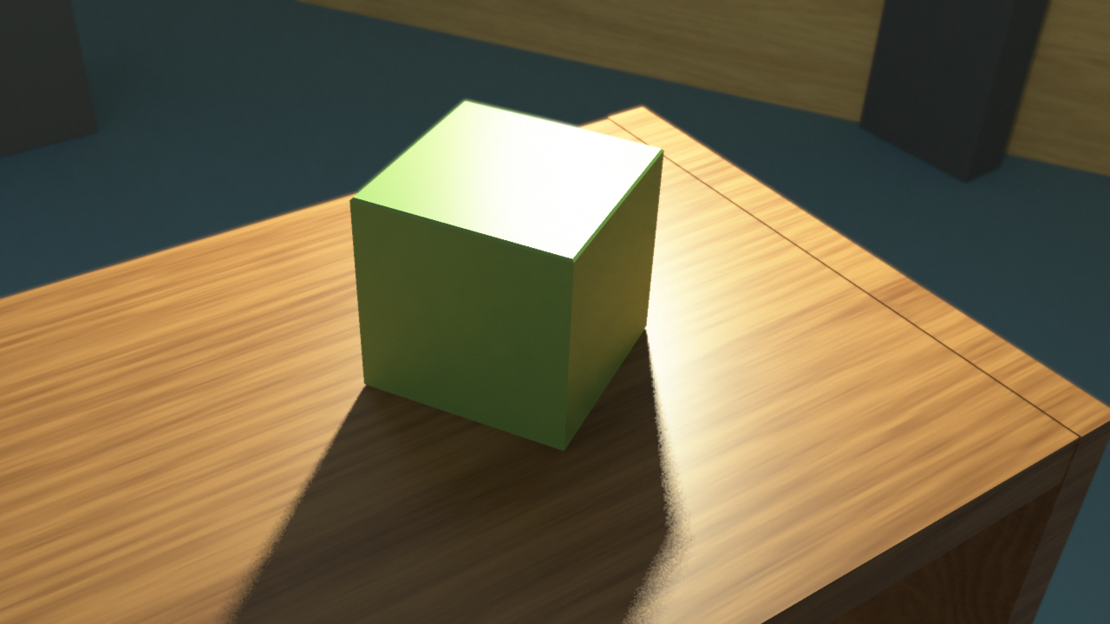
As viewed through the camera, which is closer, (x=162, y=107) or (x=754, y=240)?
(x=754, y=240)

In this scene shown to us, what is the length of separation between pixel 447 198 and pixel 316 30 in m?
3.044

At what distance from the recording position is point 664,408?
30.9 centimetres

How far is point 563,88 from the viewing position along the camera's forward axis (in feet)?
9.672

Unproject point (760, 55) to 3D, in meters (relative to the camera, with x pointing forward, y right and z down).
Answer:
(2.868, 0.491, -0.614)

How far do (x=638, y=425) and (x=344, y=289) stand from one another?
98 mm

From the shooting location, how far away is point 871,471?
29.2 cm

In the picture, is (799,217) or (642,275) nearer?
(642,275)

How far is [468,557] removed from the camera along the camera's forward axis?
0.873 feet

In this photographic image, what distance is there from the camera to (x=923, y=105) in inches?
104.62

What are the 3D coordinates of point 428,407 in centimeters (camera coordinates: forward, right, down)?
(30.6, -3.2, 2.4)

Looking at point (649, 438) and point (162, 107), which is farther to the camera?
point (162, 107)

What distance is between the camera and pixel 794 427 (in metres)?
0.304

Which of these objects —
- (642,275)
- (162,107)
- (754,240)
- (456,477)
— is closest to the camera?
(456,477)

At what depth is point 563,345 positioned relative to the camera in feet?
0.902

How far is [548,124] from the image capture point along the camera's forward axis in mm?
310

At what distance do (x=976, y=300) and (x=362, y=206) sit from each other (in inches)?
85.66

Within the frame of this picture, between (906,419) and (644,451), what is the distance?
0.070 metres

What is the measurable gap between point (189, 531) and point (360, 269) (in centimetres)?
7.2

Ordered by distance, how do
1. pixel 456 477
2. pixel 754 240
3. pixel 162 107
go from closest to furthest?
pixel 456 477, pixel 754 240, pixel 162 107

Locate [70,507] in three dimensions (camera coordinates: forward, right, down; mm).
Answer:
(274, -110, 45)

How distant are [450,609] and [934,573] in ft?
0.588

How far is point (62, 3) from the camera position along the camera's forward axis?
2499 millimetres
